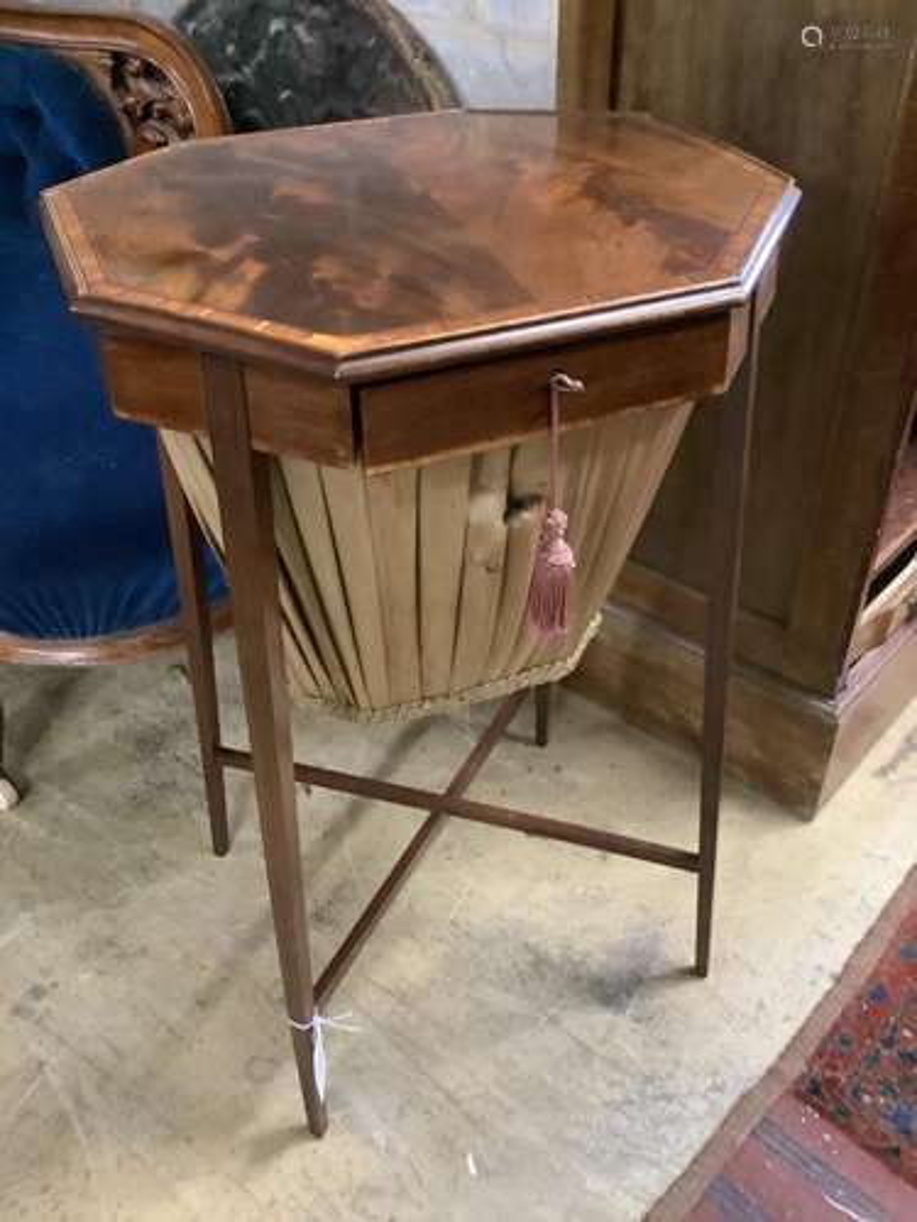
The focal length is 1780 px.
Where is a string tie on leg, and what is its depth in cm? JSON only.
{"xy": [319, 1042], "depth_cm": 151.3}
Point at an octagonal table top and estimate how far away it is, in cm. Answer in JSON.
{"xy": [419, 235], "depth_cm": 123.7}
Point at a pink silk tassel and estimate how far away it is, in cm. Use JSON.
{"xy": [553, 538], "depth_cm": 122.0}
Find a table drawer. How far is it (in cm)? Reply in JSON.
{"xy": [526, 389], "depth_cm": 115.7}
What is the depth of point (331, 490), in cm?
124.8
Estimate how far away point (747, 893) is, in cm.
175.6
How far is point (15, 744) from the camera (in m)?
1.960
